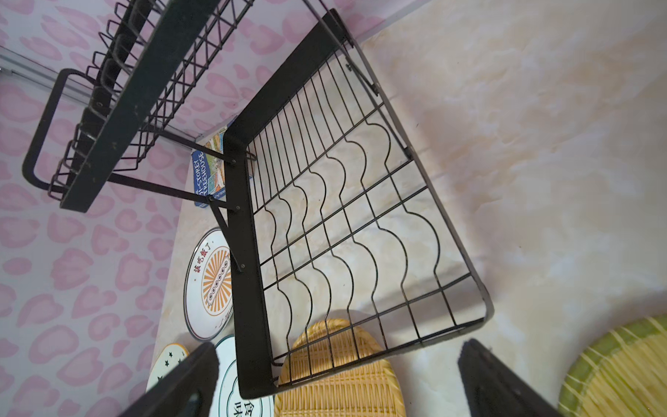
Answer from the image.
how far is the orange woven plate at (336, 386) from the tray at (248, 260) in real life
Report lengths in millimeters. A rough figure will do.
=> Around 201 mm
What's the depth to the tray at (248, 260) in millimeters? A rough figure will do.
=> Around 375 mm
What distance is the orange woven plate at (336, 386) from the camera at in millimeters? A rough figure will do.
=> Around 282 mm
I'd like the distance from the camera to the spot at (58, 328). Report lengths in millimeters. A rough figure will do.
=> Around 546 mm
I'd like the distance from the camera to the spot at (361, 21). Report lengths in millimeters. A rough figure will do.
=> Around 410 mm
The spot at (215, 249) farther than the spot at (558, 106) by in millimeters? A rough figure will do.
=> Around 292 mm
